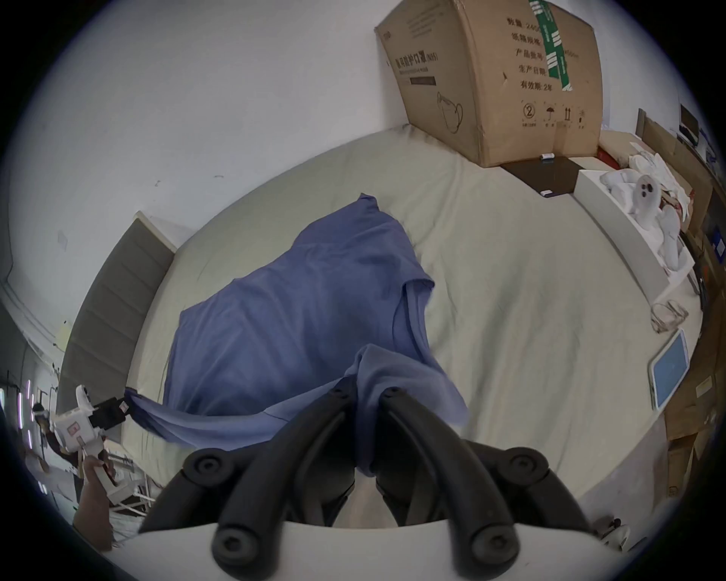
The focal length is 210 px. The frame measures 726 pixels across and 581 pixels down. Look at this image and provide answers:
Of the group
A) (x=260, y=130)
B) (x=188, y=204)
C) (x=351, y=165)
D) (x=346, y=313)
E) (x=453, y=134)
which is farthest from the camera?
(x=188, y=204)

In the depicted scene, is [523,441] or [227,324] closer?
[523,441]

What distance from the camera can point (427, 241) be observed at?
1.085 feet

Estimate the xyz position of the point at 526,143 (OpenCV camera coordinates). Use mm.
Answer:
(410, -367, 347)

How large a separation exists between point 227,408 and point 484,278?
1.433ft

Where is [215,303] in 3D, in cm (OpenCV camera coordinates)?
(-35.8, 3.1, 44.3)

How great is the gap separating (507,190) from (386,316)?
36.0cm

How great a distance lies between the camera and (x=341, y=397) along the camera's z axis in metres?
0.084

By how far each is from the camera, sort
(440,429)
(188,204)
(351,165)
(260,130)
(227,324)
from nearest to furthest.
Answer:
(440,429) → (227,324) → (351,165) → (260,130) → (188,204)

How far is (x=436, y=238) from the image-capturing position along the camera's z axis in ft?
1.077

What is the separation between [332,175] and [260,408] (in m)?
0.642

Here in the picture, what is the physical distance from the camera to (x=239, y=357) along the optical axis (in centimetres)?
32.6

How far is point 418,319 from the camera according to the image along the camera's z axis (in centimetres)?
25.7

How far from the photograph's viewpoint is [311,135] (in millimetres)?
774

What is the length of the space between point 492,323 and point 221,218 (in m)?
1.101

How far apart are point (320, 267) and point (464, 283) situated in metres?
0.238

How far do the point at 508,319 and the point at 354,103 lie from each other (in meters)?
0.977

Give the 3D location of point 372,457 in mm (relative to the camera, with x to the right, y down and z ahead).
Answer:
(5, 84, 87)

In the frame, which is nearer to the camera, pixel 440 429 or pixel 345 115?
pixel 440 429

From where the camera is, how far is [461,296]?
0.859 ft

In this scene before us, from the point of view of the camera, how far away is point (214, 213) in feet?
3.099

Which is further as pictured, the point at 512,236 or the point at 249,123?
the point at 249,123

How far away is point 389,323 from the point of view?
0.275 meters
